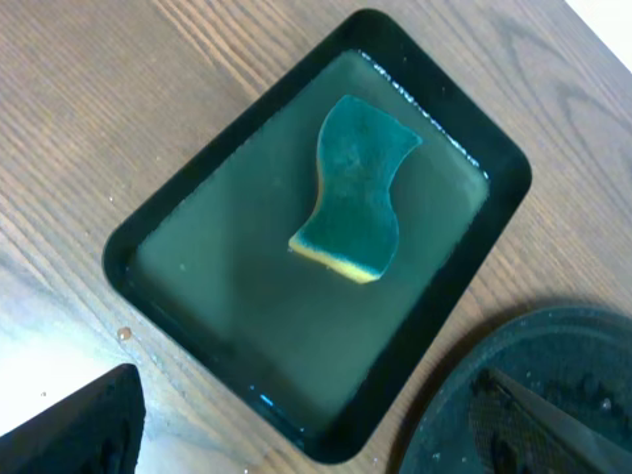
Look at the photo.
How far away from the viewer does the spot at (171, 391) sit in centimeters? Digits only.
25.6
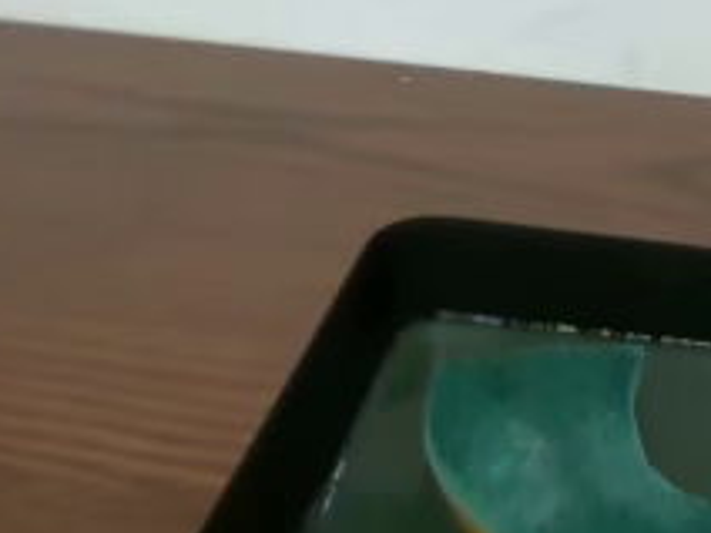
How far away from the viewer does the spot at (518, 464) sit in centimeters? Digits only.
29.9
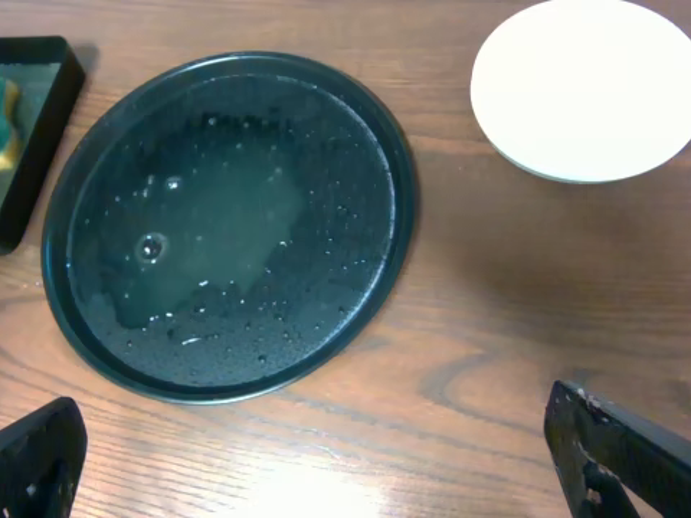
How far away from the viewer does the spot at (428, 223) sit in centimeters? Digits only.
41.9
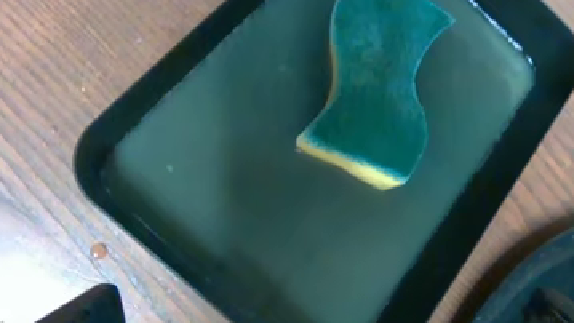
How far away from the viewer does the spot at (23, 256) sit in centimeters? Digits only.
26.1
